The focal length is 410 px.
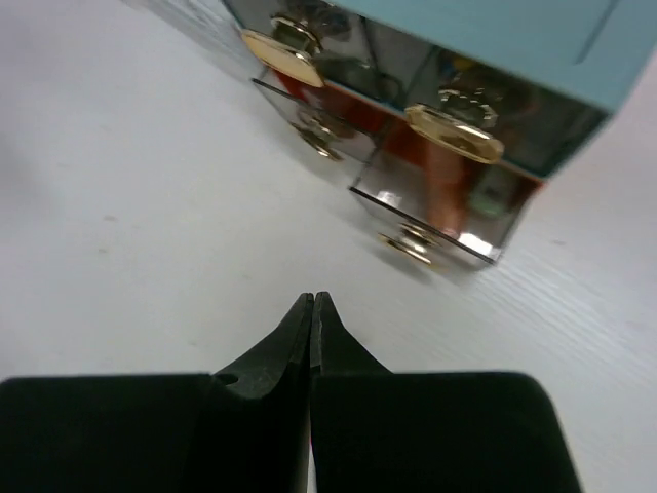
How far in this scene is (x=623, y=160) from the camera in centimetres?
23.8

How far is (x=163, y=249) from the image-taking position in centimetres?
30.9

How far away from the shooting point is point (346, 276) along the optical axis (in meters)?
0.27

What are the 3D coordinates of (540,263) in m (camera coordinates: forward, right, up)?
(0.242, 0.126, -0.008)

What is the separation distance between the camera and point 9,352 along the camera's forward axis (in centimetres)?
33.5

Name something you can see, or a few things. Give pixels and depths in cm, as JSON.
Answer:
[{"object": "drawer box", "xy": [513, 41], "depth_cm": 11.7}]

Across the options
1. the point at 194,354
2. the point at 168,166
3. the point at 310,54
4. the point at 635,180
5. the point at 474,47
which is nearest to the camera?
the point at 474,47

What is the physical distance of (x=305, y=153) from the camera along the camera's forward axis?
0.29 metres

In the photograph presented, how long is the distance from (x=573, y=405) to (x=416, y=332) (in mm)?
96

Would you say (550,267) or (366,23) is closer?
(366,23)

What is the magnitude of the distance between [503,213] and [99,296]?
303mm

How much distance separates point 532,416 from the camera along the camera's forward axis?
31mm

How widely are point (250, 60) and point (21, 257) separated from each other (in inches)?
10.11

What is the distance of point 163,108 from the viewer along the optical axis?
324mm

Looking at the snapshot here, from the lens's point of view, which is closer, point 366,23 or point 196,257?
point 366,23

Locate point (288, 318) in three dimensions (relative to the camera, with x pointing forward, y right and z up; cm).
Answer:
(11.6, -1.2, -2.0)

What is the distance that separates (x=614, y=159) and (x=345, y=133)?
0.529 feet

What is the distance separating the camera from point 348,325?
0.27m
